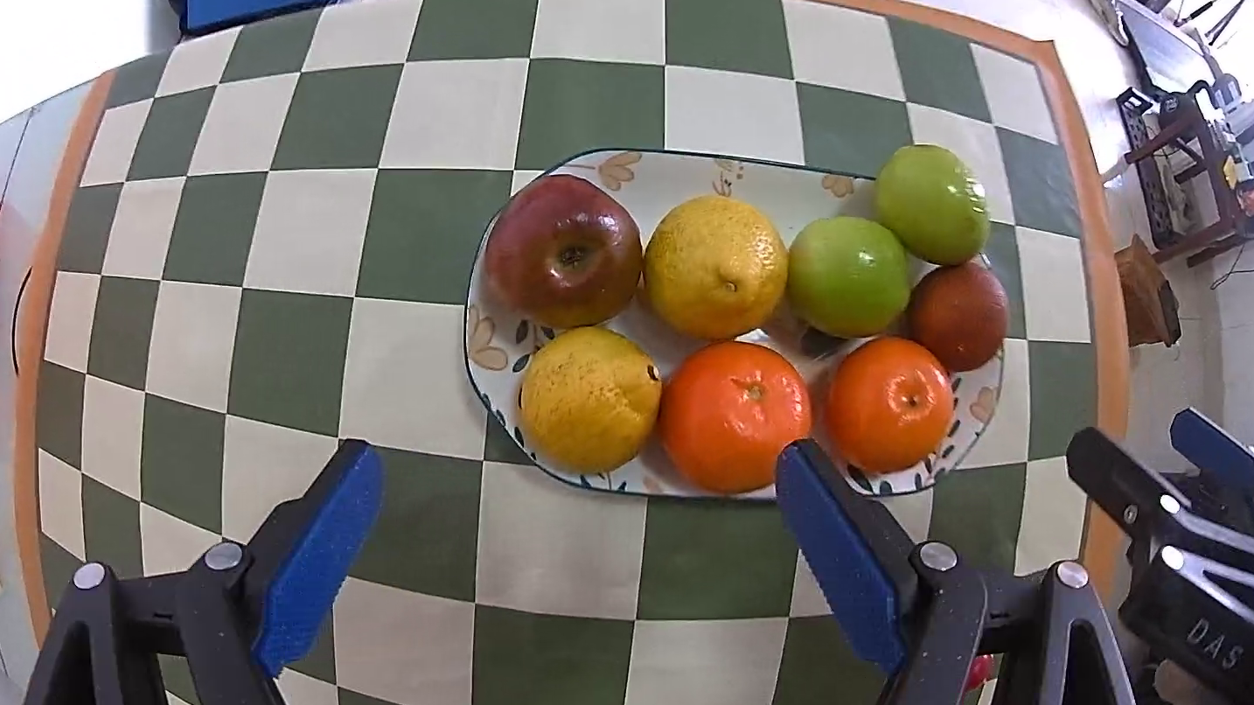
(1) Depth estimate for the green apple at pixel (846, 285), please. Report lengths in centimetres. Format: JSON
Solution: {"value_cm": 20.5}
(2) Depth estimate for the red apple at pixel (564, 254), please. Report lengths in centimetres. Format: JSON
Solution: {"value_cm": 19.9}
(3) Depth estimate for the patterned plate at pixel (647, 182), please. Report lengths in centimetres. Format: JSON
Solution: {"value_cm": 25.5}
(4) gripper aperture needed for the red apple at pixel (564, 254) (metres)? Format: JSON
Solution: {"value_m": 0.061}
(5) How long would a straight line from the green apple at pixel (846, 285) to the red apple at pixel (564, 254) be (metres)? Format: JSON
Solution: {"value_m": 0.118}
